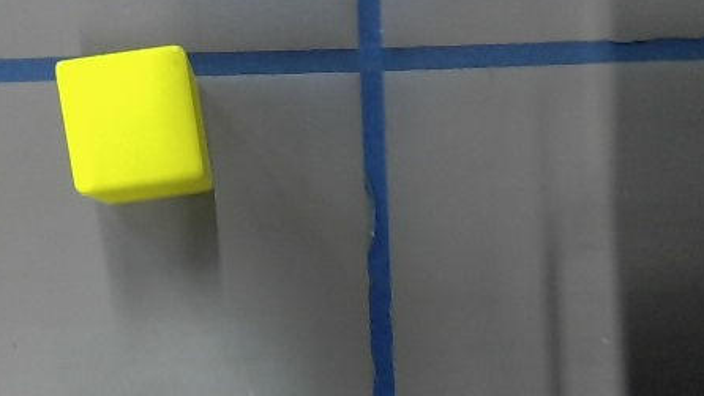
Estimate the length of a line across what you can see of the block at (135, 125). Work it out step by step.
Real size ≈ 5.2 cm
Edge pixels: (66, 135), (200, 116)
Size in pixels = √((200 − 66)² + (135 − 116)²) = 135 px
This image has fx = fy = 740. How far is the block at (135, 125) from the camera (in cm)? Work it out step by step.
Distance = focal length × real size ÷ size in pixels = 740 × 5.2 ÷ 135 = 28.5 cm
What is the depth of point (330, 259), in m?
0.34
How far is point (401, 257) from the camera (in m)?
0.34
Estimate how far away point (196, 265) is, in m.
0.34
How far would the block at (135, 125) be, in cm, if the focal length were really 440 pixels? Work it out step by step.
Distance = focal length × real size ÷ size in pixels = 440 × 5.2 ÷ 135 = 16.9 cm
